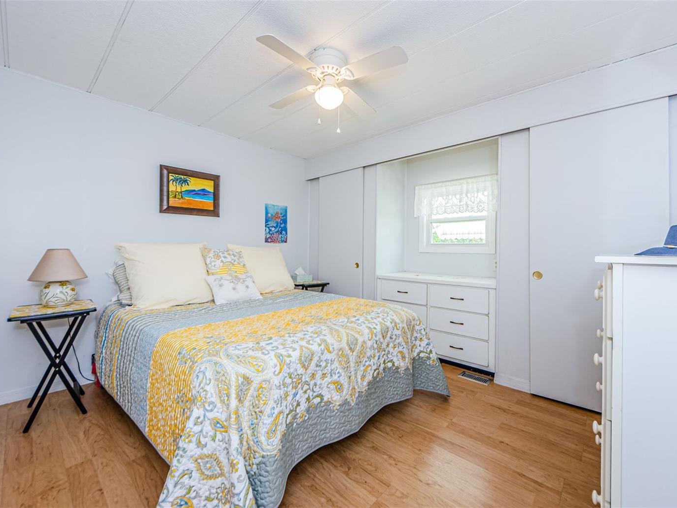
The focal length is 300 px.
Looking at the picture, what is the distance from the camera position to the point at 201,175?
3122 millimetres

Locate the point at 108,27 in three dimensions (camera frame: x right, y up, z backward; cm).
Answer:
(-129, 128, -175)

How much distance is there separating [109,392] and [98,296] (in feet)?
2.84

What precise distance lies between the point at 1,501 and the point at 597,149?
3787 millimetres

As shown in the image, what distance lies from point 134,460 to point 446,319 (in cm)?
256

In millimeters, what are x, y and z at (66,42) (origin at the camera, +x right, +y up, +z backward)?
(-1636, 1278, -1883)

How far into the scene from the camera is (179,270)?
2.41 metres

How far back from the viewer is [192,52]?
76.3 inches

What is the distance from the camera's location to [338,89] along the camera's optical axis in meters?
1.89

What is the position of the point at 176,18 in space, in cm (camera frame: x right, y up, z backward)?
(-87, 127, -166)

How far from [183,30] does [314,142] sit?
1879 millimetres

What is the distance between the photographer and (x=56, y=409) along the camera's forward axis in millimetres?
2161

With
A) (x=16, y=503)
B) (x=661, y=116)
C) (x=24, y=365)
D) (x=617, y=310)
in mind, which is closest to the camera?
(x=617, y=310)

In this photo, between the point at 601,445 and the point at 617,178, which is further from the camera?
the point at 617,178

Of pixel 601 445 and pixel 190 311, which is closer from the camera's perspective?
pixel 601 445

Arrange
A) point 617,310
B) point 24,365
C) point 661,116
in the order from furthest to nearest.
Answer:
1. point 24,365
2. point 661,116
3. point 617,310

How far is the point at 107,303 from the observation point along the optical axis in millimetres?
2606

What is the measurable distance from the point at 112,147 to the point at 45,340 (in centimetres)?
162

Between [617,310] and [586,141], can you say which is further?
[586,141]

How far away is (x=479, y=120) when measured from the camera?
2558 mm

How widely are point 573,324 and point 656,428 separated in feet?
4.46

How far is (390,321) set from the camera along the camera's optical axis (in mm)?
2017

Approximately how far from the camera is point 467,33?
1.71 meters
